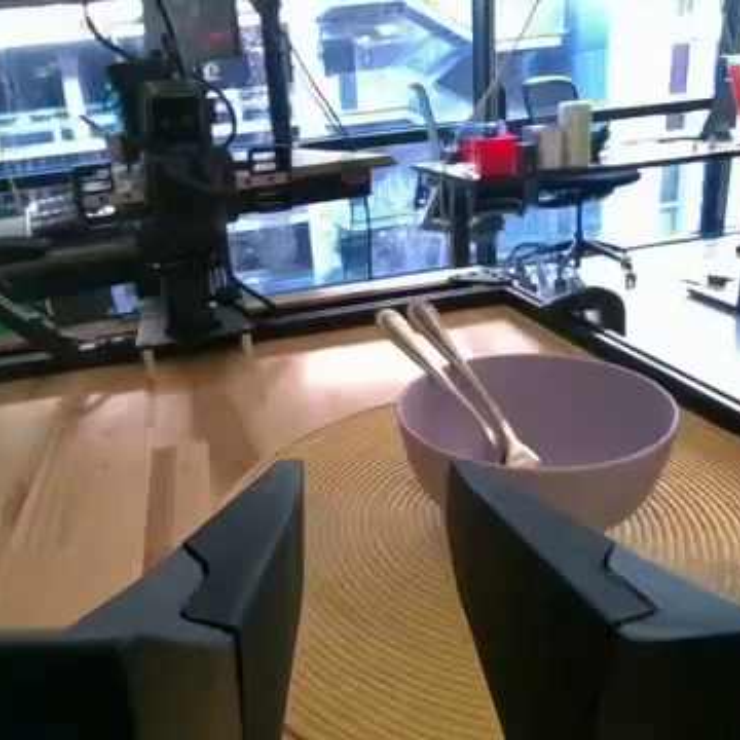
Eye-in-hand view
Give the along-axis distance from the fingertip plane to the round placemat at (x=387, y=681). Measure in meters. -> about 0.127 m
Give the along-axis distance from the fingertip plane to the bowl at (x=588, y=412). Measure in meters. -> about 0.279 m
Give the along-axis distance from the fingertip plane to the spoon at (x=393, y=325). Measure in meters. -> about 0.314 m
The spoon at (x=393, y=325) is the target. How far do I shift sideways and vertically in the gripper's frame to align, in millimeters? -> right: 35 mm and down: 66 mm
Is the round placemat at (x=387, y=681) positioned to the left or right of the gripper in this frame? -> right
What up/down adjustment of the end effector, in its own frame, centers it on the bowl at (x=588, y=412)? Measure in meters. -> down: 0.111 m
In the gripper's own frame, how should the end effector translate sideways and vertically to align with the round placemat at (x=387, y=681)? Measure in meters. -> right: 0.018 m and down: 0.171 m
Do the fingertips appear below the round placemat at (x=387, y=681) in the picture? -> no
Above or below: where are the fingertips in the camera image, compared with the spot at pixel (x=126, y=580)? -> above
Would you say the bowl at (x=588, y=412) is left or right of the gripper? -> right
